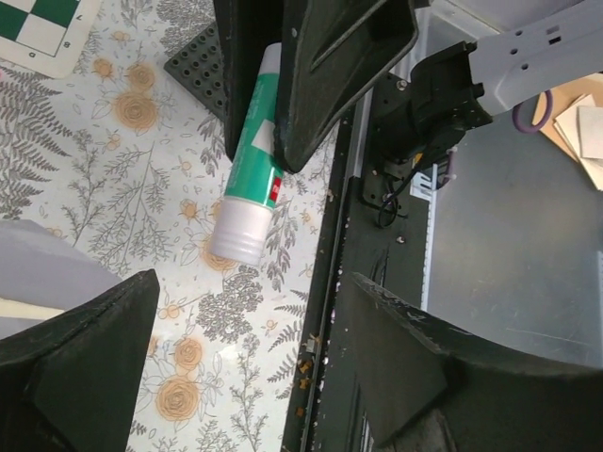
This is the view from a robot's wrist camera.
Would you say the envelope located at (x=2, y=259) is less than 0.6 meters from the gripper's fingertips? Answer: yep
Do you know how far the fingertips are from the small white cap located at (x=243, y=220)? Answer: 0.023 meters away.
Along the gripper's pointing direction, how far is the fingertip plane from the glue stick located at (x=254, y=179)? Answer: 0.024 meters forward.
